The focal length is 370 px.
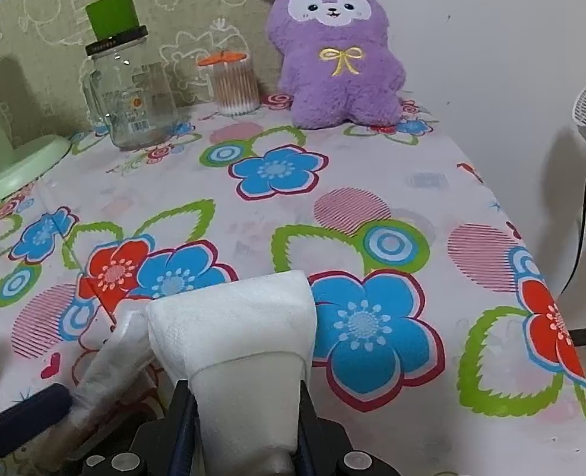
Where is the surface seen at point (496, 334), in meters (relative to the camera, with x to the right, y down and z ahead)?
(0.109, 0.045, 0.167)

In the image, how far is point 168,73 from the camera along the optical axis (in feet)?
1.56

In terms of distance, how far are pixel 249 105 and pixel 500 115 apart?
39.4 cm

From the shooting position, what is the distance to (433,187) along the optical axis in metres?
0.28

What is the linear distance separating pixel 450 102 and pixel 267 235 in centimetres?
42.4

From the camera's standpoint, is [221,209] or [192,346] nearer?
[192,346]

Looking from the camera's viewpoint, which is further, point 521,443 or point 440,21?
point 440,21

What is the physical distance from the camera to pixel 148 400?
14.7cm

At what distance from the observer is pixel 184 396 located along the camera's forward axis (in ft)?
0.31

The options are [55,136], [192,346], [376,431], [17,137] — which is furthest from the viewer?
[17,137]

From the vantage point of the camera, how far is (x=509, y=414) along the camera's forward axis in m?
0.13

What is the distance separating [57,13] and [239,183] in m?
0.43

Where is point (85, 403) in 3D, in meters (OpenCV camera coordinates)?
(-0.093, 0.073, 0.133)

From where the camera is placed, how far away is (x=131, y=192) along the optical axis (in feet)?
1.03

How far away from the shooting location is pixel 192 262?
8.95 inches

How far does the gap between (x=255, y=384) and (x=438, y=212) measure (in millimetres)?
205

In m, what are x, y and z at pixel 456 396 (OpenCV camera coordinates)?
(0.077, 0.068, 0.144)

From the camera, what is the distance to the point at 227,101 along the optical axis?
43.2 cm

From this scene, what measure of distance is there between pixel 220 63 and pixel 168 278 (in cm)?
28.2

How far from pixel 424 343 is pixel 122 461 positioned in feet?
0.48

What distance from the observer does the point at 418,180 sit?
0.933 ft

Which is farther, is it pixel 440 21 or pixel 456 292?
pixel 440 21

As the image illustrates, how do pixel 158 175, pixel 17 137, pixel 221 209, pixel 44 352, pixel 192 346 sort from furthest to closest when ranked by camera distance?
1. pixel 17 137
2. pixel 158 175
3. pixel 221 209
4. pixel 44 352
5. pixel 192 346
